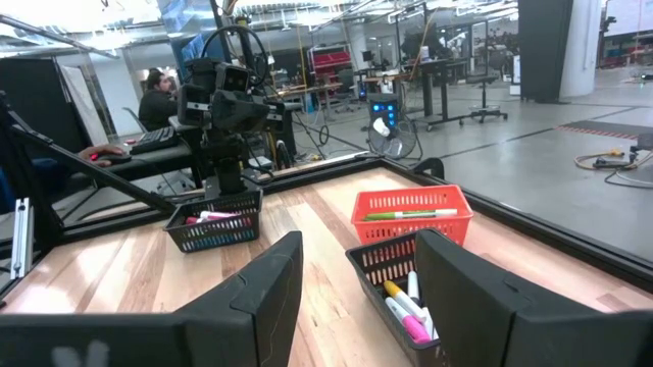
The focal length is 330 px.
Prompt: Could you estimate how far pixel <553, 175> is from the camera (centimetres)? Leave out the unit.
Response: 276.3

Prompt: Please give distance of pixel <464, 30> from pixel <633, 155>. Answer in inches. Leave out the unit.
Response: 99.2

